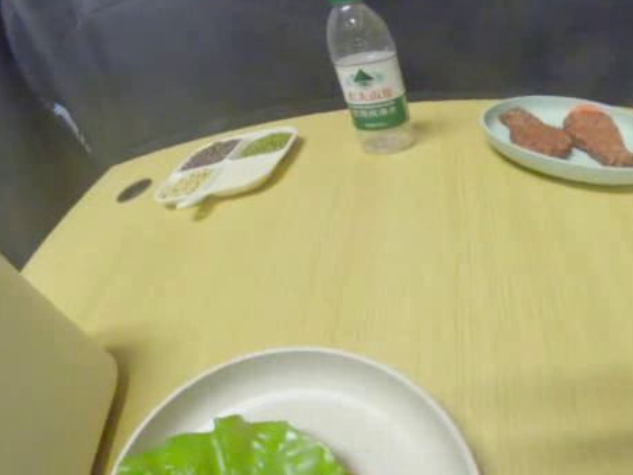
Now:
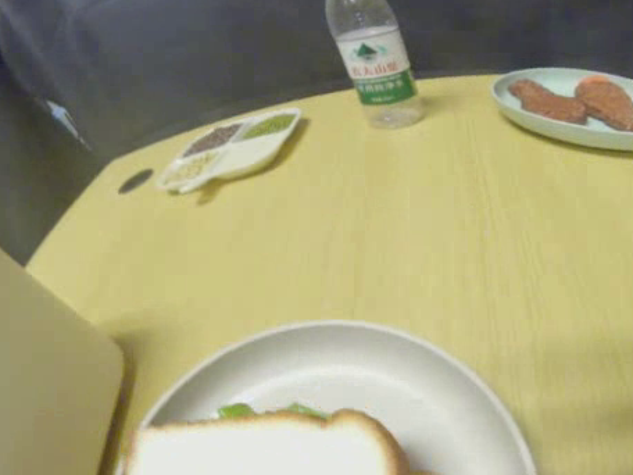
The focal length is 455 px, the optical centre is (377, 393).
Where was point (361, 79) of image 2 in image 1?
[356, 105]
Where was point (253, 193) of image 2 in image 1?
[246, 212]
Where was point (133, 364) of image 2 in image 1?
[126, 375]
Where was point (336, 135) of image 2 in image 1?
[329, 157]
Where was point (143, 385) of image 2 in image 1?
[135, 396]
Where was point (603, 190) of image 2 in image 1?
[579, 225]
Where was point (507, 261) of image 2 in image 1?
[478, 295]
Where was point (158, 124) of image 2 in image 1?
[159, 133]
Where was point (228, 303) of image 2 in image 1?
[216, 322]
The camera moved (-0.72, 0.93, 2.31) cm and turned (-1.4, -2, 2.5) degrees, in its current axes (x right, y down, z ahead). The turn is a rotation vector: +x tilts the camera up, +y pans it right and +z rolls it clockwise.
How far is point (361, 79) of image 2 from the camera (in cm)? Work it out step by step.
Same point in image 1: (356, 105)
Lens distortion: too large to triangulate
Estimated depth: about 35.2 cm
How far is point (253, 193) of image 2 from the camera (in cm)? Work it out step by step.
Same point in image 1: (246, 212)
Lens distortion: too large to triangulate
Estimated depth: about 39.7 cm
